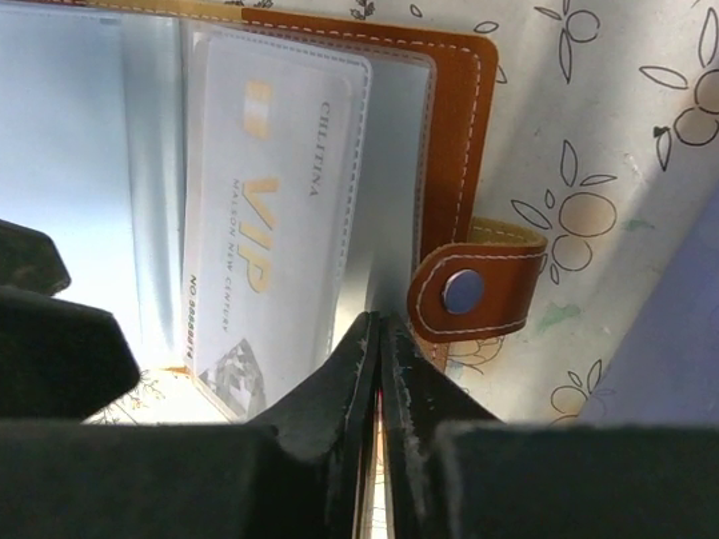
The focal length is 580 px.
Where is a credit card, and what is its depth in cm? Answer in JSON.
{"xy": [280, 94], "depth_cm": 12.9}
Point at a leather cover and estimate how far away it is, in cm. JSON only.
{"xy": [462, 54], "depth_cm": 12.6}
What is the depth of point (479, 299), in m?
0.127
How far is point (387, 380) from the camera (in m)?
0.099
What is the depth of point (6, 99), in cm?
14.1
